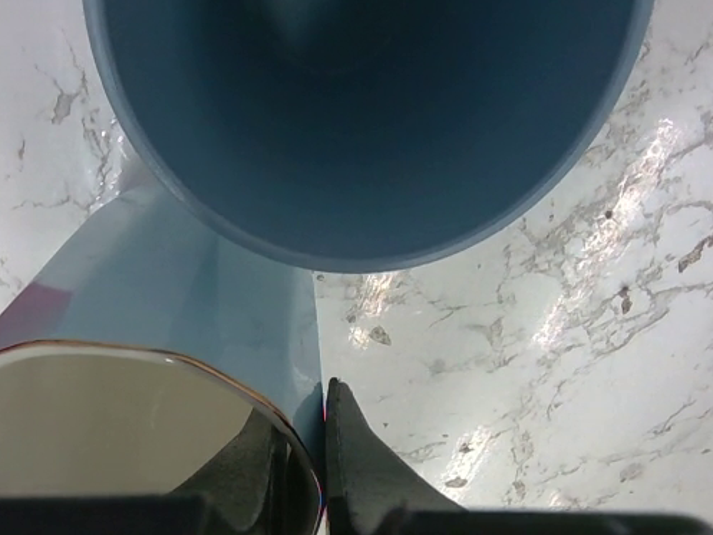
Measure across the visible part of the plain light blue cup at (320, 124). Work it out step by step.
Physical span ≈ 7.2 cm
Opposite edges: (122, 124), (601, 124)
Span in pixels = 601 - 122 = 479 px
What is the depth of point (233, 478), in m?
0.084
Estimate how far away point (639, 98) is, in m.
0.186
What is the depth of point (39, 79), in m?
0.174
